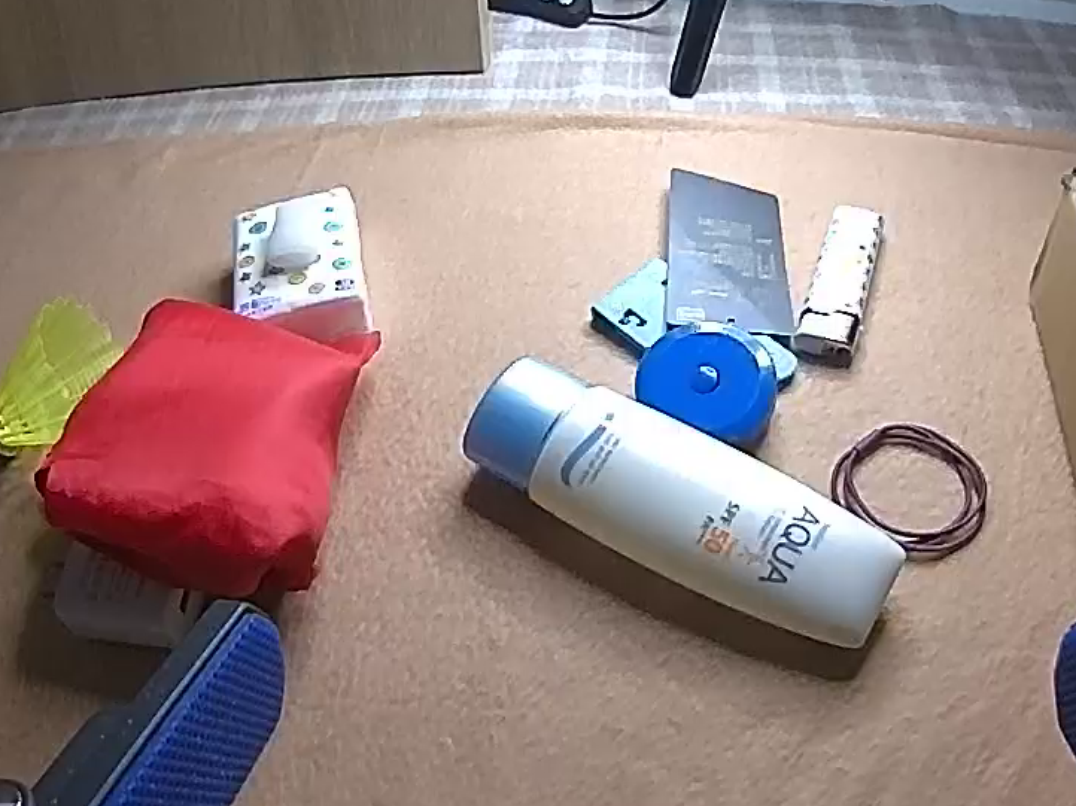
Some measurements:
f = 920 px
Need the bottle at (640, 480)'s length. Report lengths in centimetres. A rough figure will do.

14 centimeters

Any idea how wide the bottle at (640, 480) is (centimetres)? A rough figure will do.

4 centimeters

How far does the camera sit from the yellow shuttlecock at (67, 344) (centimetres)? A rough figure will do.

32 centimeters

